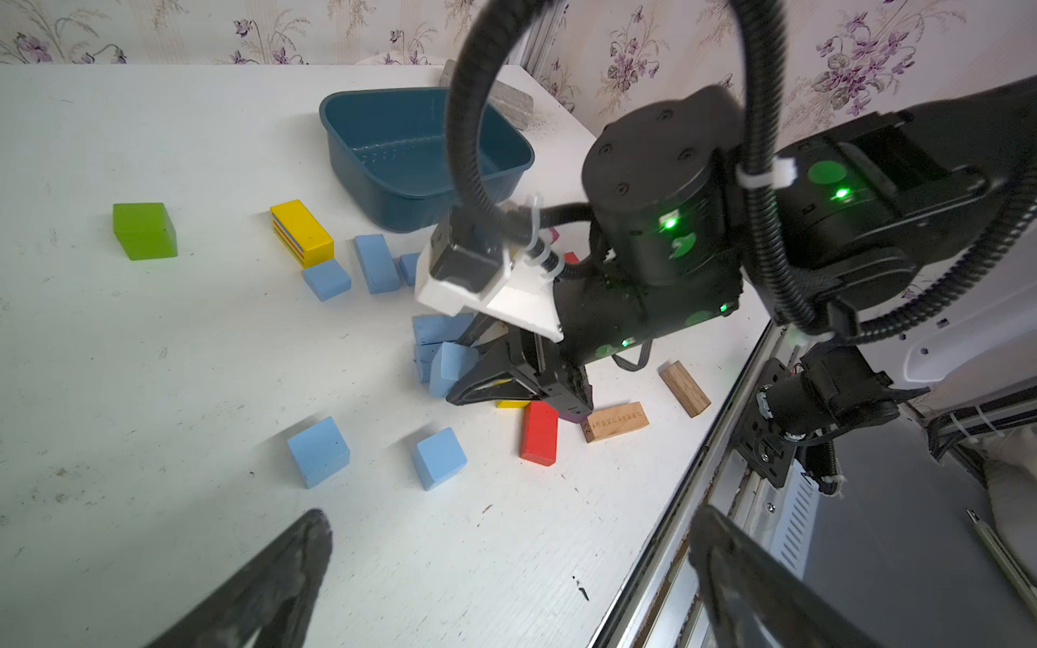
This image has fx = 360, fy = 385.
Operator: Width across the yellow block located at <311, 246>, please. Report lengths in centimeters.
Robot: Roughly 3.5 cm
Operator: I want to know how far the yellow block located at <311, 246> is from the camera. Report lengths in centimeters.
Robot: Roughly 33.0 cm
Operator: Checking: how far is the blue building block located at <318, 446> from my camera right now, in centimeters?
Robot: Roughly 24.9 cm
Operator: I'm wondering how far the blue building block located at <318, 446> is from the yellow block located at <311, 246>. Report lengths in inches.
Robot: Roughly 6.8 in
